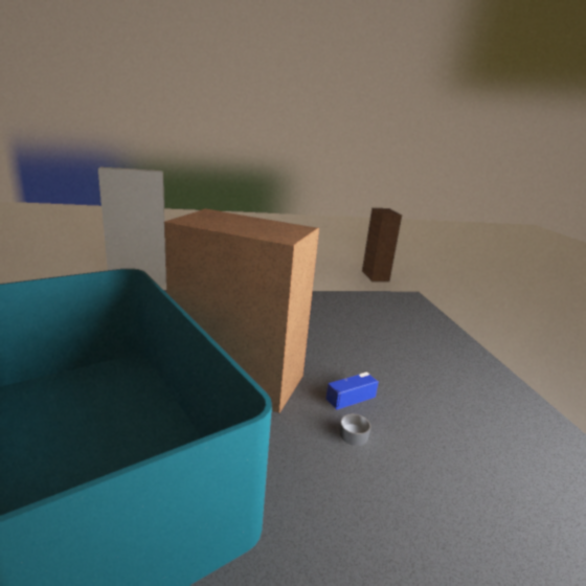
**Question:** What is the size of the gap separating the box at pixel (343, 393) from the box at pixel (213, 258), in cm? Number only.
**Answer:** 5.0

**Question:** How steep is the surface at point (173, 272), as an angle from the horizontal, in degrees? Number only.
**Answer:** 90

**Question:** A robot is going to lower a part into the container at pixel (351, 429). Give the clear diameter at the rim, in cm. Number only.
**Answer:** 3.6

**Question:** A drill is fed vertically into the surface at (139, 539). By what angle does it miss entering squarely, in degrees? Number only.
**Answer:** 90

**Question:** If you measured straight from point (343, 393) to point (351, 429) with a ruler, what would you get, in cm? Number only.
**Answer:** 5.2

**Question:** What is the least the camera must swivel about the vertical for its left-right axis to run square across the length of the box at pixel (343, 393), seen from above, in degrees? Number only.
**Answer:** 58

